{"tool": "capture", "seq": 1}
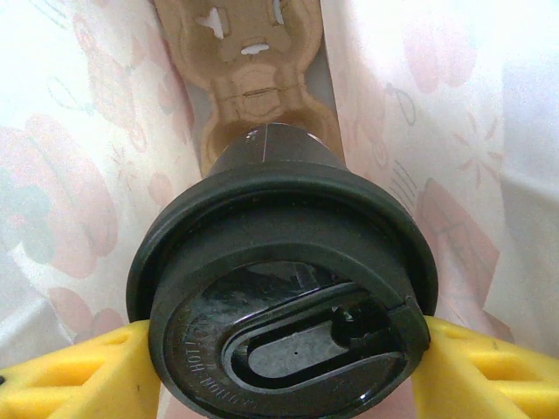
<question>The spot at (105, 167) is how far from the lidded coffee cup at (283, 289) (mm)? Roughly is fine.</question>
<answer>108</answer>
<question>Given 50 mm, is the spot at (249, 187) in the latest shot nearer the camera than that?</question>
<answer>no</answer>
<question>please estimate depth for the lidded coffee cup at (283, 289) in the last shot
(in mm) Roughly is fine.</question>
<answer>74</answer>
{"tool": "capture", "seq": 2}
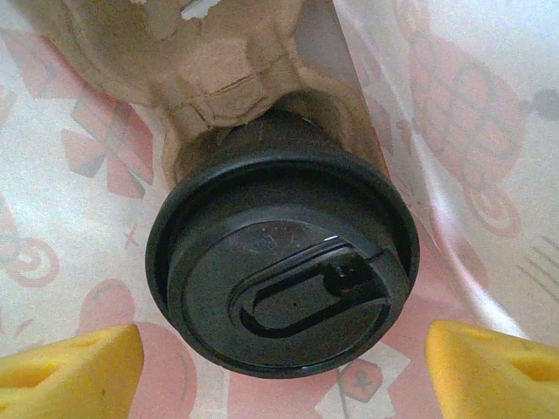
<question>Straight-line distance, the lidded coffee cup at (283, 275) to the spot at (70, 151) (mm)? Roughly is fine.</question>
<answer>97</answer>
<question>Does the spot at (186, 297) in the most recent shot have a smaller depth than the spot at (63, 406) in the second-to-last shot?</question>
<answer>no</answer>
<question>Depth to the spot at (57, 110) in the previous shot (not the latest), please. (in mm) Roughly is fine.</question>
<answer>120</answer>
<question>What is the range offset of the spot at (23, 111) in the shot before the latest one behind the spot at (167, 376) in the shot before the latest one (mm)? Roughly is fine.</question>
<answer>20</answer>
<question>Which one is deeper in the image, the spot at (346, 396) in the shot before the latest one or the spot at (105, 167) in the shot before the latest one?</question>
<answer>spot at (105, 167) in the shot before the latest one</answer>
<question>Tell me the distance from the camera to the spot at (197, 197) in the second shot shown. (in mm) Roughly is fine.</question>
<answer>97</answer>
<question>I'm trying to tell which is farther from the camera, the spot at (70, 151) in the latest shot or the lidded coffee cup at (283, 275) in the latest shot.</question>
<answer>spot at (70, 151) in the latest shot</answer>
